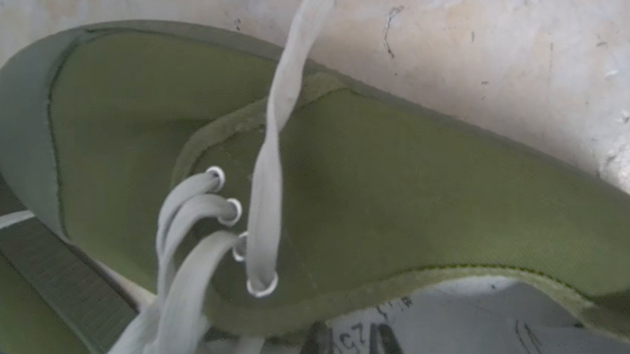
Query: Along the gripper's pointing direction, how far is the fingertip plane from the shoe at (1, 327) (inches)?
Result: 1.9 in
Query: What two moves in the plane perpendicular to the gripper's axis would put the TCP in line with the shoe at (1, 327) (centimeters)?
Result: 15.7 cm left, then 6.1 cm down
